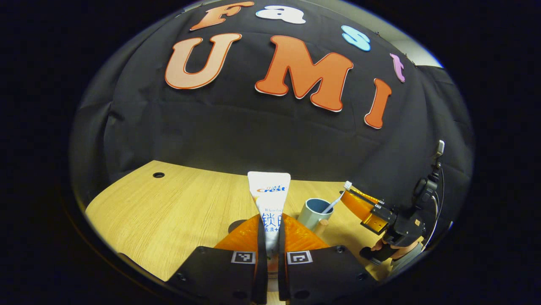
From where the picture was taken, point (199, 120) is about 0.453 m away.
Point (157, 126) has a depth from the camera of 0.421 m.
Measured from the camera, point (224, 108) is 0.445 m away.
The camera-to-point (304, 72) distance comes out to 0.408 m.
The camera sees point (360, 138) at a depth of 0.584 m.
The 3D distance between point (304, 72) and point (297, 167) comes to 0.465 m.
